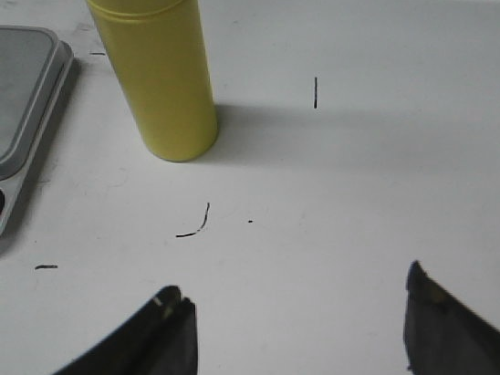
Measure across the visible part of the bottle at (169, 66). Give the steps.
True size ~ 5.9 cm
Opposite edges: (116, 75), (206, 60)
Size in pixels = sqrt((206 - 116)**2 + (75 - 60)**2) = 91 px
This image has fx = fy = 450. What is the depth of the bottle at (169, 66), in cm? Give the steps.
Depth = focal length * true size / size in pixels = 450 * 5.9 / 91 = 29.2 cm
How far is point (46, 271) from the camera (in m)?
0.322
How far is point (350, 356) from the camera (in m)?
0.300
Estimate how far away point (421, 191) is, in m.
0.368
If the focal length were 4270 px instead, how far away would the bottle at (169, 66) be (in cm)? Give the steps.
Depth = focal length * true size / size in pixels = 4270 * 5.9 / 91 = 276.8 cm
